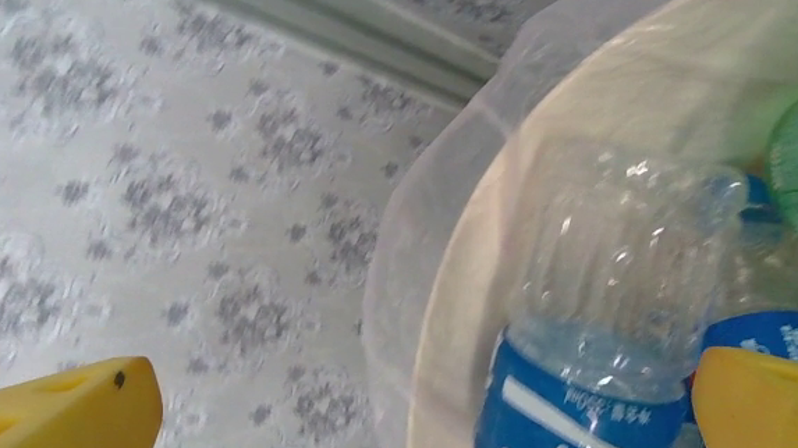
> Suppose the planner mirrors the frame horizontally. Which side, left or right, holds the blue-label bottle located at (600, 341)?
left
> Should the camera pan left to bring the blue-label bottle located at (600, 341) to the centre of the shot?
no
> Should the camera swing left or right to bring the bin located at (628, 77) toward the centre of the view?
right
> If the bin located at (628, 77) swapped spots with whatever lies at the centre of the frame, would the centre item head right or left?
right
